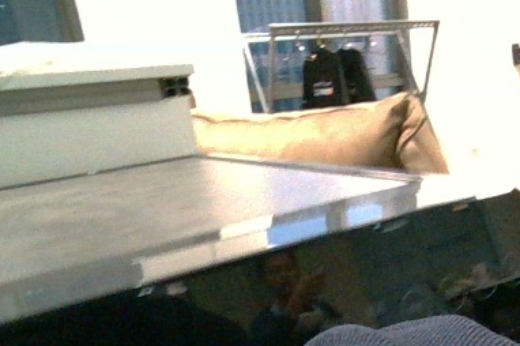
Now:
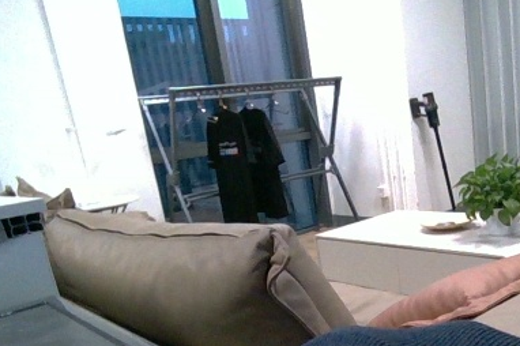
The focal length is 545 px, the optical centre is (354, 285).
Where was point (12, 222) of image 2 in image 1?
[167, 83]
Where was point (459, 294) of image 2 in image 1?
out of view
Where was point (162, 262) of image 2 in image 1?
[290, 139]
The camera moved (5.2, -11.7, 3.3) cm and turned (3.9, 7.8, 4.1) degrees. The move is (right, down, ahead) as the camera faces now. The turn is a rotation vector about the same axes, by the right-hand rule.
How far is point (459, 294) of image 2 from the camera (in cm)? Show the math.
In image 1: out of view, so can't triangulate
Depth by eye ≈ 102.5 cm
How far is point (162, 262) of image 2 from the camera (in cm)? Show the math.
In image 1: (290, 139)
Lens distortion: small
Corrected for the turn = (290, 139) rotated by (-3.9, -7.8, -4.1) degrees = (206, 182)
Shift in y = 182 − 262 = -80 px
Pixels from centre = 182 − 285 = -103 px
Depth = (focal length × move down − pixels from centre × move ahead) ÷ shift = (545 × (-11.7) − (-103) × 3.3) ÷ (-80) = (-6376.5 − (-339.9)) ÷ (-80) = -6036.6 ÷ (-80) = 75.5 cm
